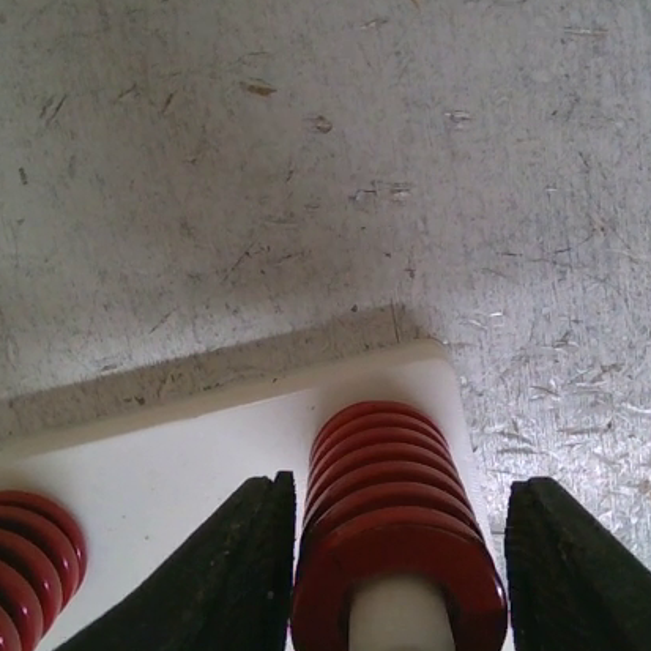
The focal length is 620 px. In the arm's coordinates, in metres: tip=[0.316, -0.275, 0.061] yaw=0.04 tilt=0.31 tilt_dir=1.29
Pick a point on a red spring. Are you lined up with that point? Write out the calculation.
Red spring: pixel (388, 509)
Going straight down, the gripper lands at: (408, 513)
Offset right in the picture: about -0.004 m
Offset up in the picture: about 0.005 m
Picture right, in the arm's axes = (cos(yaw), sin(yaw)) = (cos(0.04), sin(0.04)) = (0.999, 0.040)
Picture up, in the arm's axes = (-sin(yaw), cos(yaw)) = (-0.040, 0.999)
Move = offset right * picture right + offset up * picture up = -0.004 * (0.999, 0.040) + 0.005 * (-0.040, 0.999) = (-0.004, 0.005) m
Goal = tip + move = (0.316, -0.275) + (-0.004, 0.005) = (0.312, -0.270) m
Distance to move = sqrt((-0.004)^2 + 0.005^2) = 0.006 m
Lined up (within 0.02 m)? 0.006 < 0.02, so yes
